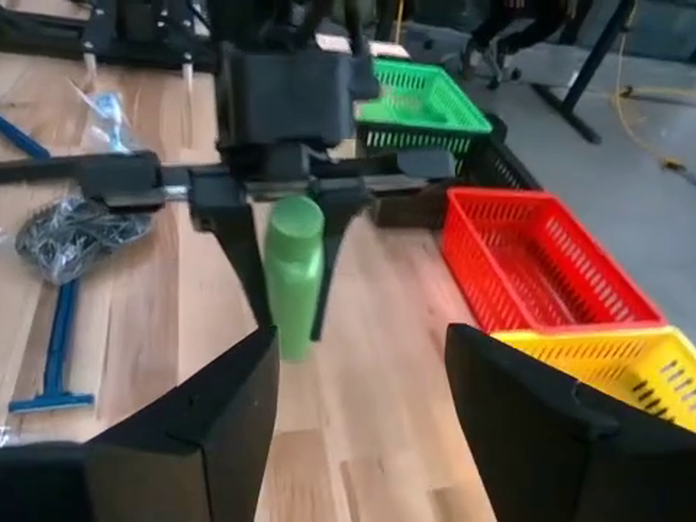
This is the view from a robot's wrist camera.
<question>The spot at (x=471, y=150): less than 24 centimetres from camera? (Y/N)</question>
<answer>N</answer>
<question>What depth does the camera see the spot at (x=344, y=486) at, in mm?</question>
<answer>259 millimetres</answer>
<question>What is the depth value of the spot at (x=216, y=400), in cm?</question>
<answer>6.8 centimetres</answer>
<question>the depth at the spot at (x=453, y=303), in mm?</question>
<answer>384 millimetres</answer>
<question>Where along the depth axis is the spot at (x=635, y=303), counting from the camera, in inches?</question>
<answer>13.9 inches</answer>
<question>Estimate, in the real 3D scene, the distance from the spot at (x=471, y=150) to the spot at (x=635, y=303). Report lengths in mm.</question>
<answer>231 millimetres</answer>
